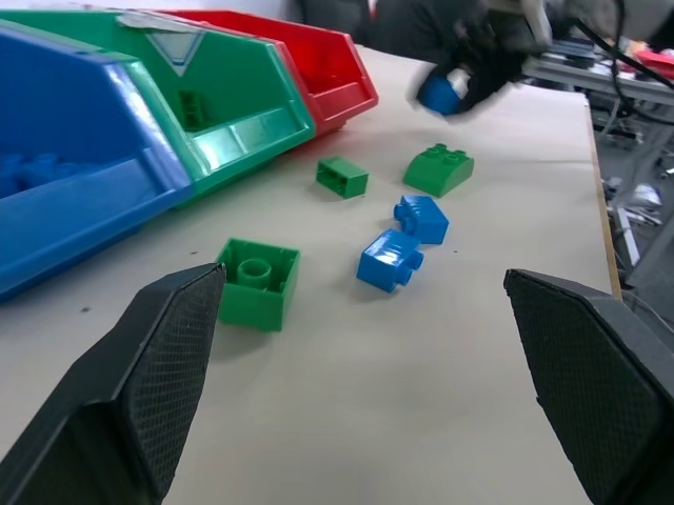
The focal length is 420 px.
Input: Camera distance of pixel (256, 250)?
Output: About 17.5 centimetres
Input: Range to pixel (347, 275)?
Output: About 20.3 centimetres
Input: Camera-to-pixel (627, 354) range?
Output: About 6.2 centimetres
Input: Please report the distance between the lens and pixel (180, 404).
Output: About 7.3 centimetres
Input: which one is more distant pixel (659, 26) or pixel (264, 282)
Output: Pixel (659, 26)
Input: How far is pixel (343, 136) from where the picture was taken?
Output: About 37.1 centimetres
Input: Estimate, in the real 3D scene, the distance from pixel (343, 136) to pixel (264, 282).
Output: About 24.0 centimetres
